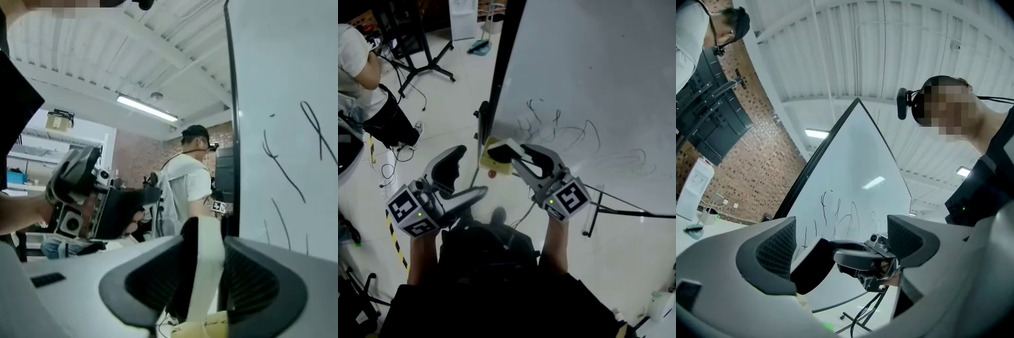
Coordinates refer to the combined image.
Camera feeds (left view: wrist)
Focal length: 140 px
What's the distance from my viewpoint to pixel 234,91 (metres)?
Close to 0.21 m.
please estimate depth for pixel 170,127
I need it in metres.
The camera is 4.10 m from pixel 170,127.
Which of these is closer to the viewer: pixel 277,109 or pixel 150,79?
Pixel 277,109, I think.
